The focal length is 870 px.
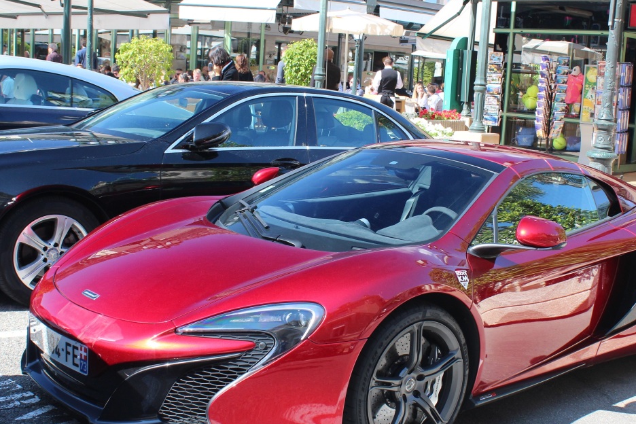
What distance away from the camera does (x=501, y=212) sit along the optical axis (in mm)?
4151

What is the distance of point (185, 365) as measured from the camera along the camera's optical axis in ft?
10.3

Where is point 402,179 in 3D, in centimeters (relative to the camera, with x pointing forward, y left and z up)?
(440, -43, 16)

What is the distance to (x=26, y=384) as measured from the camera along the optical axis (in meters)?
4.27

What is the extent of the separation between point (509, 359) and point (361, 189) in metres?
1.12

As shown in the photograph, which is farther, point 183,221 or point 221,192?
point 221,192

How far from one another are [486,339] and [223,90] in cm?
346

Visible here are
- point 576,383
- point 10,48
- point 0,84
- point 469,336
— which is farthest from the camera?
point 10,48

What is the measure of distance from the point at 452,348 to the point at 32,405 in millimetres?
1926

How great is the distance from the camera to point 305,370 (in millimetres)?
3203

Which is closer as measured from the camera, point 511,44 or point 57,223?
point 57,223

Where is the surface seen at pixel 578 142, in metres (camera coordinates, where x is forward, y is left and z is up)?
(15.51, -4.71, 1.26)

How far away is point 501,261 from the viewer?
3.97 meters

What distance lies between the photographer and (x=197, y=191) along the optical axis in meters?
6.25

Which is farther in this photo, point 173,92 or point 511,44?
point 511,44

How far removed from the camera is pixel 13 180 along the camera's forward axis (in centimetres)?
539

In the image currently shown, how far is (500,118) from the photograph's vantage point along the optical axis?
16.7 meters

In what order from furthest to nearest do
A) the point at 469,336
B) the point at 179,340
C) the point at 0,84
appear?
the point at 0,84
the point at 469,336
the point at 179,340

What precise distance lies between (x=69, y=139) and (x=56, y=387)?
2.86 metres

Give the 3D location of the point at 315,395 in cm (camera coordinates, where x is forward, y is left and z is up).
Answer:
(324, 1, -69)

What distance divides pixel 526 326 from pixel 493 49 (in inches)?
554

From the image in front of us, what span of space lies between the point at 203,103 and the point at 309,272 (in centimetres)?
327

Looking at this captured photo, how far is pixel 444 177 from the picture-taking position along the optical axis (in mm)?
4317
